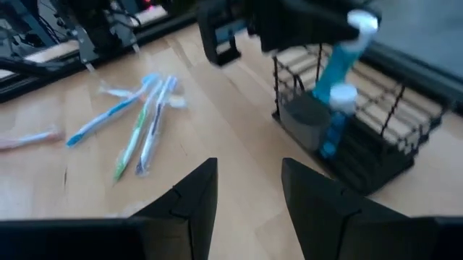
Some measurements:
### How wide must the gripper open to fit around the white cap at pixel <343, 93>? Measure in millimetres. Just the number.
21

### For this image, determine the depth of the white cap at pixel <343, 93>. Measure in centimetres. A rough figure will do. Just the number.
21

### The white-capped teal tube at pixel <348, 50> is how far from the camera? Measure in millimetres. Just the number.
183

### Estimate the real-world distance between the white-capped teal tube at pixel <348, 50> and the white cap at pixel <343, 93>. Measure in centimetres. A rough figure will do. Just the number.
4

